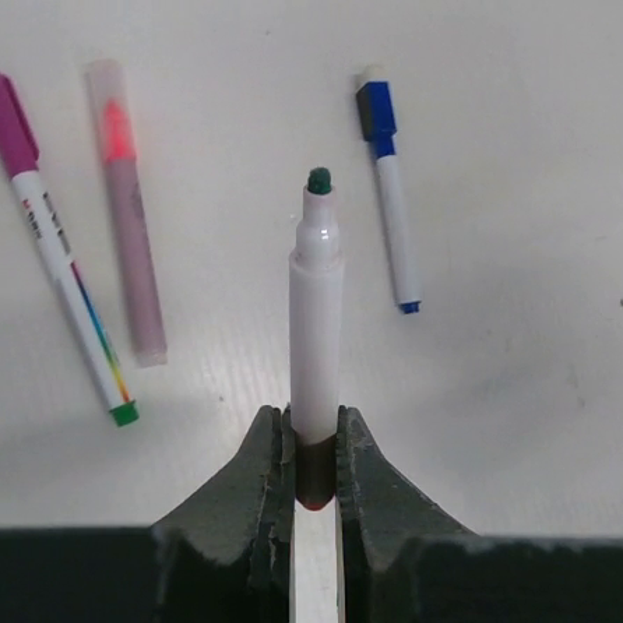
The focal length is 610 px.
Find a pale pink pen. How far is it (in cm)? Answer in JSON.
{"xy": [106, 87], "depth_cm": 23.5}
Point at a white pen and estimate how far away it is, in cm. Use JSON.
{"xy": [316, 259], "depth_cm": 9.9}
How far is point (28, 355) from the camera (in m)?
0.223
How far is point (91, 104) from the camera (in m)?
0.237
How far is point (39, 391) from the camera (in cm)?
22.3
